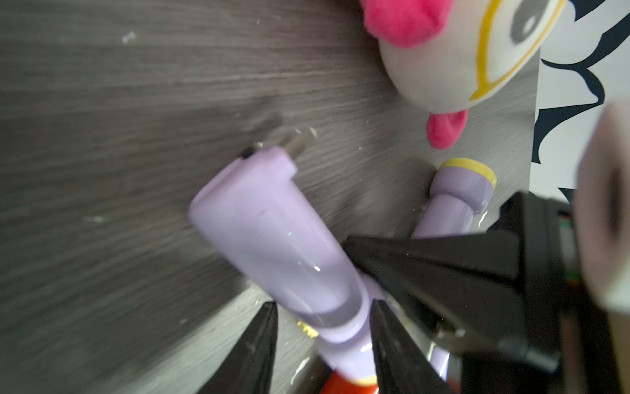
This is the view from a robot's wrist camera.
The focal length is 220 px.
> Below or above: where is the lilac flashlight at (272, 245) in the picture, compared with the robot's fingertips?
Above.
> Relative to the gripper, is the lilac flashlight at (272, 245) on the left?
Yes.
